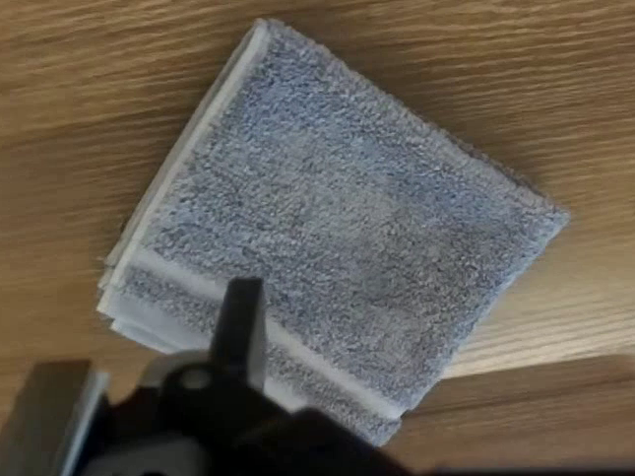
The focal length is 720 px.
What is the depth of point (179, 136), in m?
0.360
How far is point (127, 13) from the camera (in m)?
0.332
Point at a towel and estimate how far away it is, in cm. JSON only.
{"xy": [316, 194], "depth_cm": 34.6}
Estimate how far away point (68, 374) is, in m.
0.110
